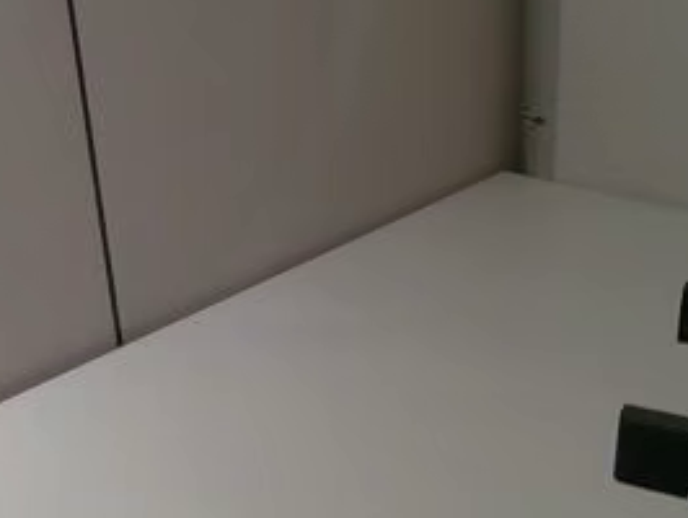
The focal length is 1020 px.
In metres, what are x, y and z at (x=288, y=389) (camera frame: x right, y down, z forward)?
(-0.032, 0.074, 0.578)

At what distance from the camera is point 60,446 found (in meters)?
0.525

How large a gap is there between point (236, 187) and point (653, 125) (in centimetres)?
32.6

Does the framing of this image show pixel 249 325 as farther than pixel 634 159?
No

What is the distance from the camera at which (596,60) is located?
0.805 m

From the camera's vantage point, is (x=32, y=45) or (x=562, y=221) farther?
(x=562, y=221)

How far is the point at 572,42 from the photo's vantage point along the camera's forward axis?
0.810 m

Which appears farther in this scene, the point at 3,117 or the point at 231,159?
the point at 231,159

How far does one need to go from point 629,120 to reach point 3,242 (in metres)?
0.484

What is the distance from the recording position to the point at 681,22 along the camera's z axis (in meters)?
0.756

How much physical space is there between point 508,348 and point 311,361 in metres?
0.116

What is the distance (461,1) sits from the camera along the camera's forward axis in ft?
2.658

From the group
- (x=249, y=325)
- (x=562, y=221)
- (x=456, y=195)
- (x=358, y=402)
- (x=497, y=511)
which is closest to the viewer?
(x=497, y=511)

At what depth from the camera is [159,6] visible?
598mm

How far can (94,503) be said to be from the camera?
1.576 feet

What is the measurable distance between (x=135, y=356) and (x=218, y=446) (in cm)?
11.6

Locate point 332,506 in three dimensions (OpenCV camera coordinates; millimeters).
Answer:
(-6, 116, 479)

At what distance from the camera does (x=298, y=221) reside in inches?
29.02

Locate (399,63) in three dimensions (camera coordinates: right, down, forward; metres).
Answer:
(0.040, -0.146, 0.774)

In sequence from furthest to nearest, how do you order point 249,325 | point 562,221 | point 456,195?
point 456,195, point 562,221, point 249,325

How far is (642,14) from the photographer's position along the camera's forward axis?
772 mm

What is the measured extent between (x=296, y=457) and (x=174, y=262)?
19.3cm

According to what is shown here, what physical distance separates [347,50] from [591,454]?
1.125ft
